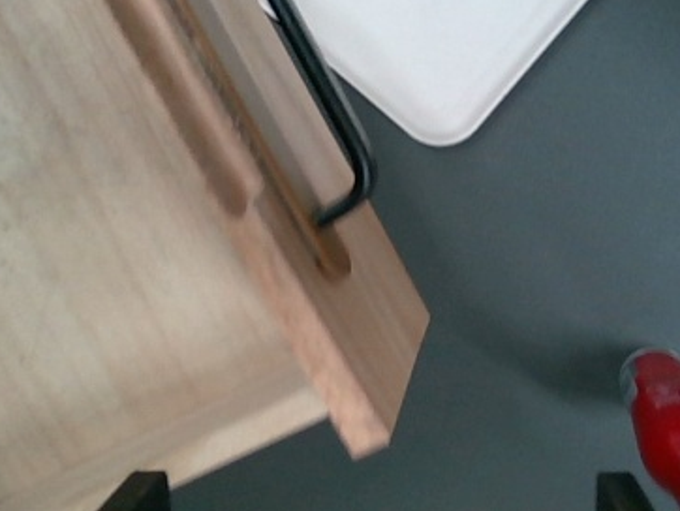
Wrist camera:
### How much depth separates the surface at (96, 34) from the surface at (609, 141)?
Roughly 16.5 centimetres.

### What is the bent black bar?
a handle

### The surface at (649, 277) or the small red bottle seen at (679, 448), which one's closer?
the small red bottle seen at (679, 448)

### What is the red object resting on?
a grey surface

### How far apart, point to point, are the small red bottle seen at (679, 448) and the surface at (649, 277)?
Around 14.3 centimetres, point to point.

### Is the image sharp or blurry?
blurry

